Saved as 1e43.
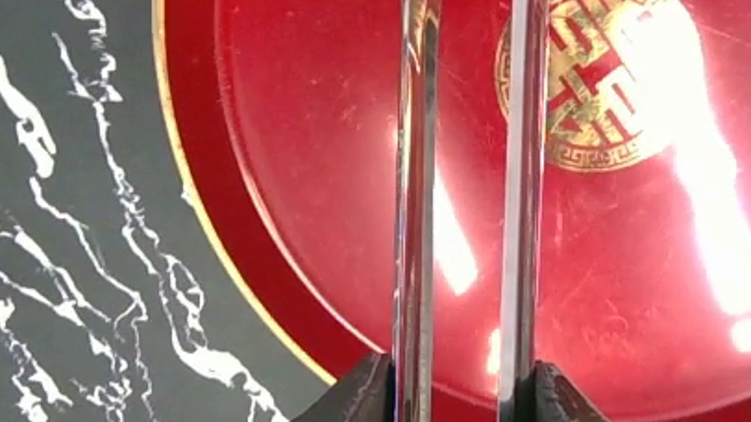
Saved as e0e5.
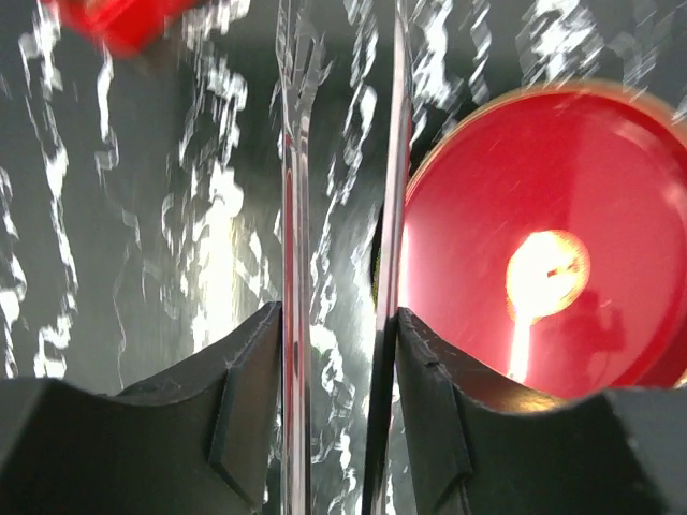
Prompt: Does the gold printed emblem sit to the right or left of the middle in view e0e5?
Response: right

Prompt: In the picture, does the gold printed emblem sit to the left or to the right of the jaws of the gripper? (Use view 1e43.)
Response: right

